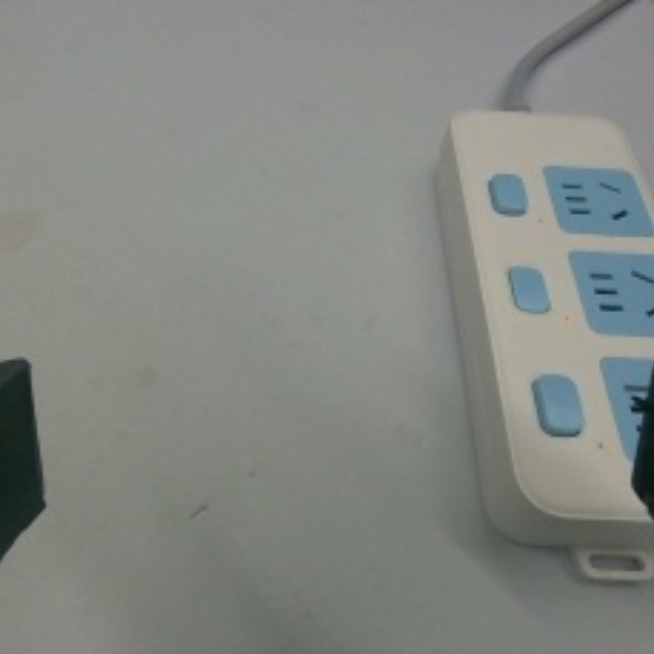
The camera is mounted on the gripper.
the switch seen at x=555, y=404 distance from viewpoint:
17.4 cm
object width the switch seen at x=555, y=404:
1.3 cm
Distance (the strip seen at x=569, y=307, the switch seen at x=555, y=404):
3.8 cm
